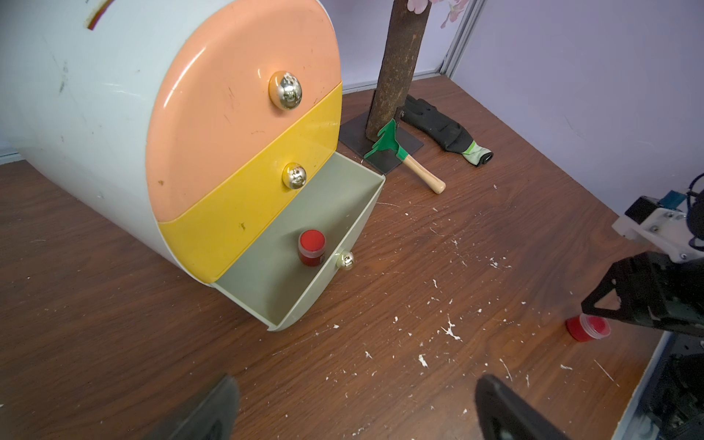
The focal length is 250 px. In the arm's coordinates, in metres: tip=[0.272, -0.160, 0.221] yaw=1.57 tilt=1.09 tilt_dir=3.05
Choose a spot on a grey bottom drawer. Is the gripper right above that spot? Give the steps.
Grey bottom drawer: pixel (334, 202)
Going straight down, the gripper lands at: (318, 410)
Gap right in the image ≈ 0.001 m
Gap up in the image ≈ 0.217 m
Image right, in the arm's axes = (cos(yaw), sin(yaw)) = (cos(1.57), sin(1.57)) = (0.001, 1.000)
Image up, in the arm's axes = (-sin(yaw), cos(yaw)) = (-1.000, 0.001)
Move = gap right × image right + gap up × image up = 0.001 × (0.001, 1.000) + 0.217 × (-1.000, 0.001) = (-0.217, 0.001) m
New position = tip + move = (0.272, -0.160) + (-0.217, 0.001) = (0.055, -0.159) m
Length of the move = √((-0.217)² + 0.001²) = 0.217 m
Lined up (within 0.02 m)? 0.217 ≥ 0.02, so no
